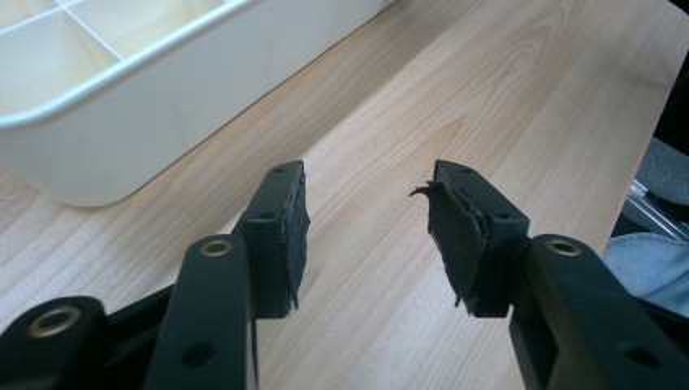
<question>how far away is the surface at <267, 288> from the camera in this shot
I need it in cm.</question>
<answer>Maybe 8.2cm.</answer>
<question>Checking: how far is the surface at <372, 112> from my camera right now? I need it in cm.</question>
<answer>22.3cm or so.</answer>
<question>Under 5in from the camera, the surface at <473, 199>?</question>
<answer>yes</answer>
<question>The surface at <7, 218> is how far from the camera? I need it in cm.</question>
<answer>Estimated at 15.4cm.</answer>
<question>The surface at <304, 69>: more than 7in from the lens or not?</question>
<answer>yes</answer>
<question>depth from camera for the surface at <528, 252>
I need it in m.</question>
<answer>The surface at <528, 252> sits about 0.074m away.</answer>
